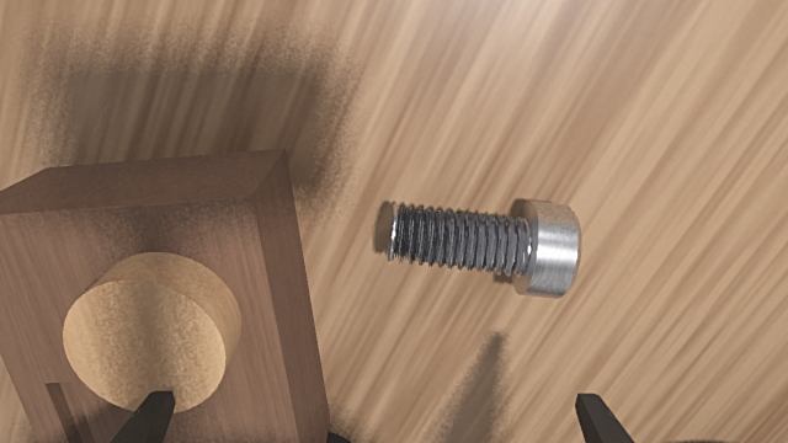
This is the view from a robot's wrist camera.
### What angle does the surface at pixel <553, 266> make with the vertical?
Approx. 84 deg.

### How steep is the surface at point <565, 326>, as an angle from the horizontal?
Approx. 0 deg.

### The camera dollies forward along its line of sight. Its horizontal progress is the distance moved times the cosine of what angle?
Approx. 68 deg.

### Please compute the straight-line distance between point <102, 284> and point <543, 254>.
Approx. 0.120 m.

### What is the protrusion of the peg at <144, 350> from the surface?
Approx. 0.016 m.

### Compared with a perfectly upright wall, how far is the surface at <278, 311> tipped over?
Approx. 2 deg.

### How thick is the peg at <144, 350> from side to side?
Approx. 0.041 m.

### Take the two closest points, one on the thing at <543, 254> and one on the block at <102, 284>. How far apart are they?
Approx. 0.031 m.

